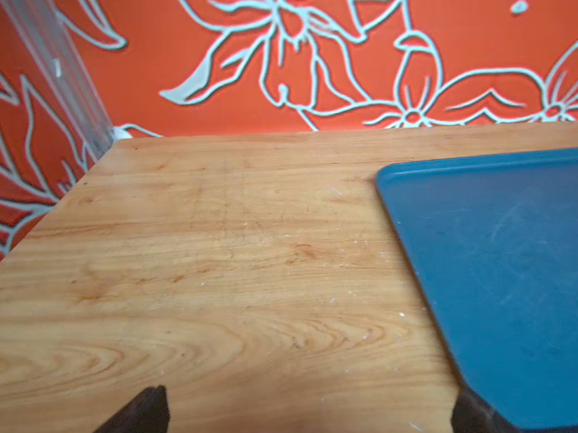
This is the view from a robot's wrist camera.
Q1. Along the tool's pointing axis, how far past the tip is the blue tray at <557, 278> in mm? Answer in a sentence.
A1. Along the gripper's pointing direction, the blue tray at <557, 278> lies ahead of the fingertips by 125 mm.

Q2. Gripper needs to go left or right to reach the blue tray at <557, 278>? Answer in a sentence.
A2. The blue tray at <557, 278> is positioned to the gripper's right.

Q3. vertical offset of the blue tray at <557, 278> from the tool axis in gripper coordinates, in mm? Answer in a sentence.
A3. The TCP, moving up or down in gripper coordinates to center on the blue tray at <557, 278>, needs to go 37 mm down.

